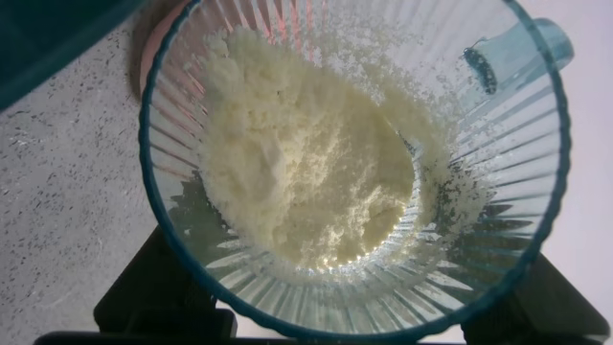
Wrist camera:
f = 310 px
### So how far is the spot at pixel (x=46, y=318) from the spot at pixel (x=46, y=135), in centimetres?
19.0 centimetres.

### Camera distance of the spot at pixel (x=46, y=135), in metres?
0.183 metres.

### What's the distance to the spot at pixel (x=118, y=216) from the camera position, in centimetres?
30.7 centimetres.

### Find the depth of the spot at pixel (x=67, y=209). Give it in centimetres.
23.1 centimetres.

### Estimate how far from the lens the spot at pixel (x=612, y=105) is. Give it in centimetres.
41.5 centimetres.

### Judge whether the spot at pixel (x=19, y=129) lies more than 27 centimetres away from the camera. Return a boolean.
False

